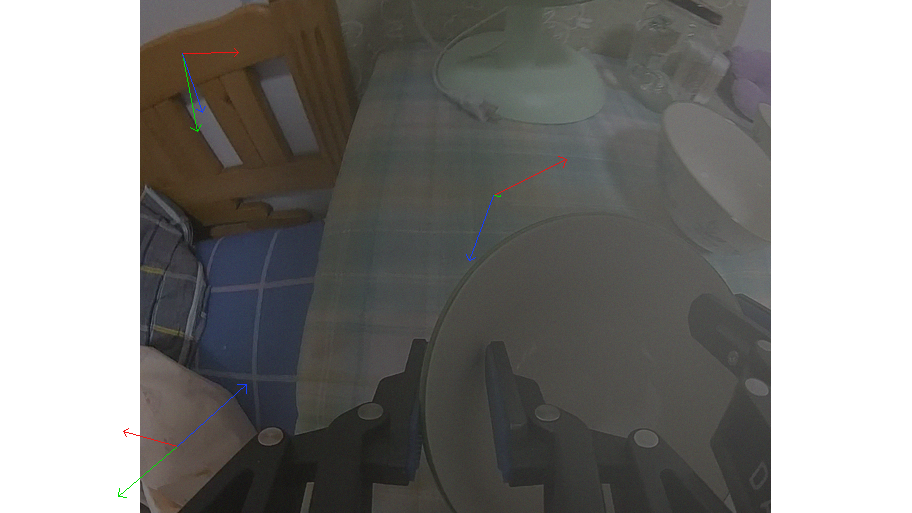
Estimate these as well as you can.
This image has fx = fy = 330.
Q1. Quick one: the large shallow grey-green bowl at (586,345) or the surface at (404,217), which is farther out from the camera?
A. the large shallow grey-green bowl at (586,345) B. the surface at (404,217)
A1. B

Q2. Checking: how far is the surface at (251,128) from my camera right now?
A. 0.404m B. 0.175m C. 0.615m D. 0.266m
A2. A

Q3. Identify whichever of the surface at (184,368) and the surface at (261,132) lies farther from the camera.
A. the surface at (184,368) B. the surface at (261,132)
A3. B

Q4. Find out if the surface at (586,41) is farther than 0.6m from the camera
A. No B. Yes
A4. A

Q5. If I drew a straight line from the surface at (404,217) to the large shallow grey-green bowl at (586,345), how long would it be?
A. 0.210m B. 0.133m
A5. B

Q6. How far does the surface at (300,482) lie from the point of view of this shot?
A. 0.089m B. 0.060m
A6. B

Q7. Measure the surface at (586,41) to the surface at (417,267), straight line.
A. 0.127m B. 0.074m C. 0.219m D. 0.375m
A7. D

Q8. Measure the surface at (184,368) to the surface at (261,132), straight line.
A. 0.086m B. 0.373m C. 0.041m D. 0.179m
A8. B

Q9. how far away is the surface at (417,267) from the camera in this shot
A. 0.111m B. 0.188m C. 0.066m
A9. B

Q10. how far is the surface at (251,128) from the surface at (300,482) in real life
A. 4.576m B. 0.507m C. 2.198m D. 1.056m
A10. B

